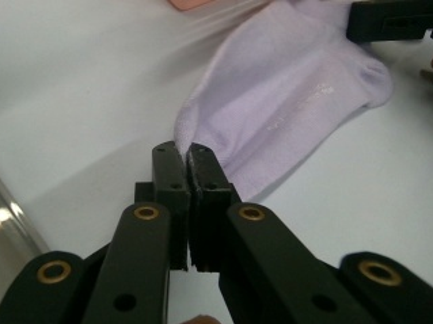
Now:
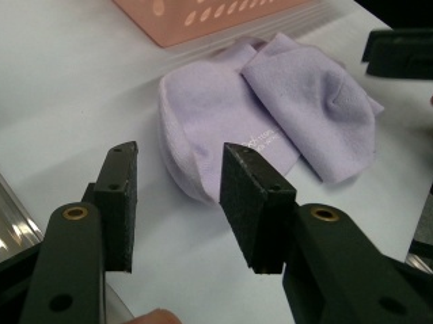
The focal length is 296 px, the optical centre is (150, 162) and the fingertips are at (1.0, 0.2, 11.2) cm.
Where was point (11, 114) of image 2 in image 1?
[6, 97]
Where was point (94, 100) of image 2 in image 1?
[103, 78]
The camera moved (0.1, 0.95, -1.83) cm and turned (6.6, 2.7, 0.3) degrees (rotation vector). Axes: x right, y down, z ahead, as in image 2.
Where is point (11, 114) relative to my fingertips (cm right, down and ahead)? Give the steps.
In image 1: (6, 97)
Lens distortion: small
Without the rotation = (6, 97) rotated by (-6.6, -2.7, -0.3) degrees = (-9, 132)
Shift in x = -9 - 11 = -20 px
Pixels from centre = -9 - 150 = -159 px
Depth = (focal length * move right - pixels from centre * move ahead) / shift = (296 * 0.1 - (-159) * (-1.83)) / (-20) = (29.6 - 290.97) / (-20) = -261.37 / (-20) = 13.1 cm
Right of the camera = (x - centre x) * depth / focal length = (11 - 150) * 13.1 / 296 = -6.2 cm
Down from the camera = (y - centre y) * depth / focal length = (114 - 162) * 13.1 / 296 = -2.1 cm
Offset = (right, down, depth) - fingertips = (-6.2, -2.1, 13.1) - (1.0, 0.2, 11.2) = (-7.2, -2.3, 1.9) cm
Would closing now pinch that exact spot? no
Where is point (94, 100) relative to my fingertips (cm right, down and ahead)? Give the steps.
In image 1: (103, 78)
Lens distortion: small
Without the rotation = (103, 78) rotated by (-6.6, -2.7, -0.3) degrees = (90, 114)
Shift in y = 114 - 100 = 14 px
Pixels from centre = 114 - 162 = -48 px
Depth = (focal length * move down - pixels from centre * move ahead) / shift = (296 * 0.95 - (-48) * (-1.83)) / 14 = (281.2 - 87.84) / 14 = 193.36 / 14 = 13.8 cm
Right of the camera = (x - centre x) * depth / focal length = (94 - 150) * 13.8 / 296 = -2.6 cm
Down from the camera = (y - centre y) * depth / focal length = (100 - 162) * 13.8 / 296 = -2.9 cm
Offset = (right, down, depth) - fingertips = (-2.6, -2.9, 13.8) - (1.0, 0.2, 11.2) = (-3.6, -3.1, 2.6) cm
Would closing now pinch that exact spot? no
